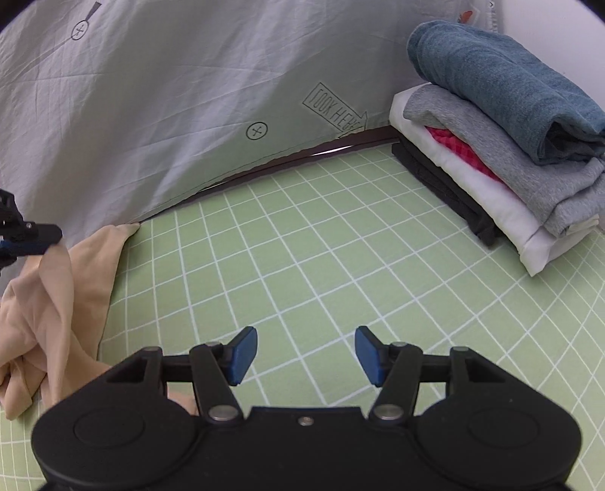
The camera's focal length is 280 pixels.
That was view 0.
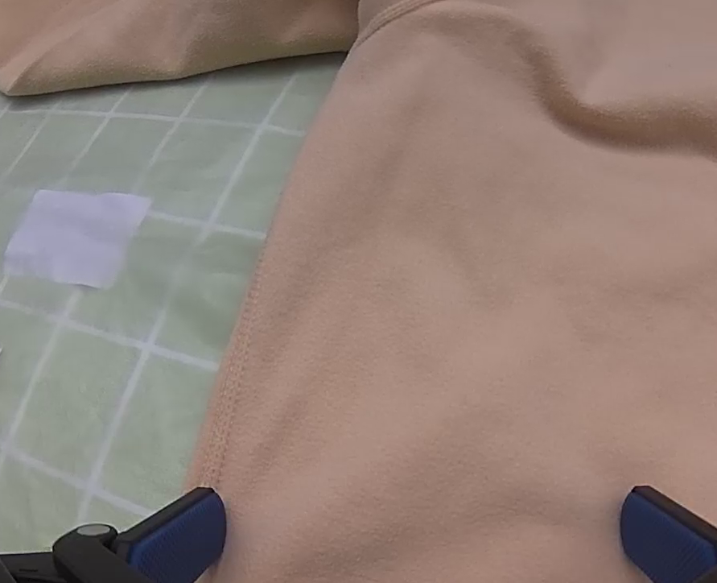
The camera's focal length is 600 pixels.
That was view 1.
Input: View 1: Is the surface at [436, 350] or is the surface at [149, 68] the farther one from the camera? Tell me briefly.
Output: The surface at [149, 68] is further away.
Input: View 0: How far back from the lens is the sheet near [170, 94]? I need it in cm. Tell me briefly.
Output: Looks like 27.1 cm.
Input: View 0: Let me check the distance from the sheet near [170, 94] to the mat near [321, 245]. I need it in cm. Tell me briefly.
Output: Close to 26.6 cm.
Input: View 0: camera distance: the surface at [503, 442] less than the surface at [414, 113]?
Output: Yes
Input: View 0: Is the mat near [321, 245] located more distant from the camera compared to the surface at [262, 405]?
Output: Yes
